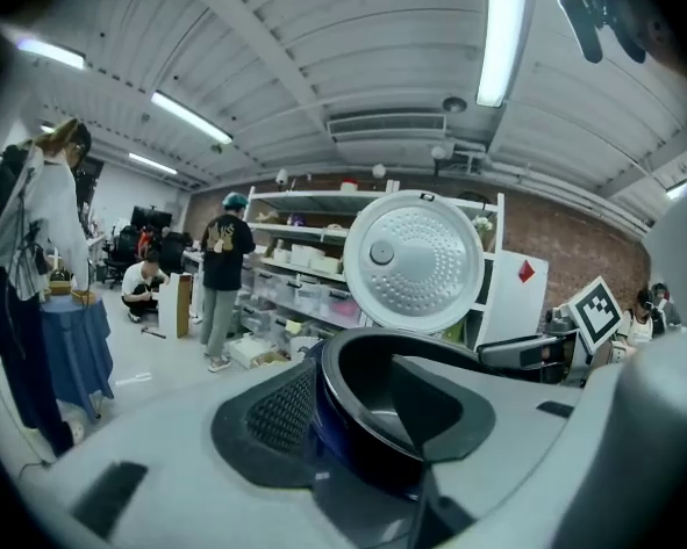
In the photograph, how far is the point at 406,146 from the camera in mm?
1577

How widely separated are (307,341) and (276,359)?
37.7 cm

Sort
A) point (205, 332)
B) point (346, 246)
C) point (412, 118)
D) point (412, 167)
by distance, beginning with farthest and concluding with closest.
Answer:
point (412, 167) > point (205, 332) > point (412, 118) > point (346, 246)

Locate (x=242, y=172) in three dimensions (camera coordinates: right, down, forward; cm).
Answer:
(-232.9, -231.6, 339.4)

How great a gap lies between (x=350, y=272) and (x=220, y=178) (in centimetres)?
526.9

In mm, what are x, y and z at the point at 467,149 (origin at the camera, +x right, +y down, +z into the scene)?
(1320, -1357, 1385)

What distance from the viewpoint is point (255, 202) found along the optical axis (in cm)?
225.7

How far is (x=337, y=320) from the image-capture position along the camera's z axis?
1.58m

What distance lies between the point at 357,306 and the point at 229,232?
1265 millimetres

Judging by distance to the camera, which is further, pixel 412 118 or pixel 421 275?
pixel 412 118

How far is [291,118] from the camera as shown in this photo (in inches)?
69.99

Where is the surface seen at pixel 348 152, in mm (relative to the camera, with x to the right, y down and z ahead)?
(44, -1518, 1922)

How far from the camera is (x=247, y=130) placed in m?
2.03

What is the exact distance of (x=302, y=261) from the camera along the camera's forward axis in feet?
5.73

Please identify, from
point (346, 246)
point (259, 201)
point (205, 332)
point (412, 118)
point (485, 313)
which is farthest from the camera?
point (259, 201)

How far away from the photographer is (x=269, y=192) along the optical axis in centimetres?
290.9

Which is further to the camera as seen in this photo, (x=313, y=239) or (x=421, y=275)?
(x=313, y=239)

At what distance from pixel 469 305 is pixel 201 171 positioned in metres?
5.58

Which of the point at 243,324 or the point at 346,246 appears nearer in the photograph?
the point at 346,246

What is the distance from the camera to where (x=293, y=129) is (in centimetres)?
199.3

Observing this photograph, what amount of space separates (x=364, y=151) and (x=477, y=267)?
7.024 ft

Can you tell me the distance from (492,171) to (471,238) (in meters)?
2.08

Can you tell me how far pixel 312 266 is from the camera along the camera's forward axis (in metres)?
1.68
